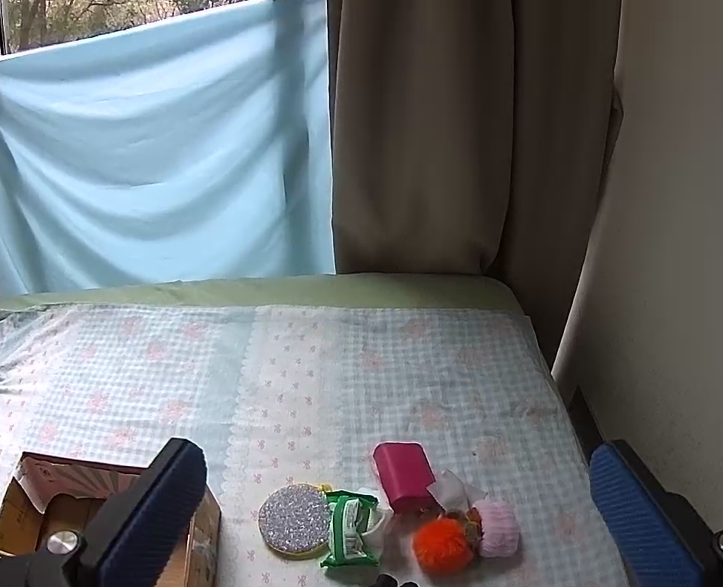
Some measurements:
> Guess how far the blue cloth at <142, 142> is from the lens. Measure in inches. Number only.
41.6
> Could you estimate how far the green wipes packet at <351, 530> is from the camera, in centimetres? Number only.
49.8
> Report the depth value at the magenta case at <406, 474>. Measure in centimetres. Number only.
57.3
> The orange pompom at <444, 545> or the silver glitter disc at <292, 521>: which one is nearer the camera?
orange pompom
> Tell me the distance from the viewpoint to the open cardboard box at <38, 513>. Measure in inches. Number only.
20.0
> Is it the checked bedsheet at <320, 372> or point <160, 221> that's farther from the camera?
point <160, 221>
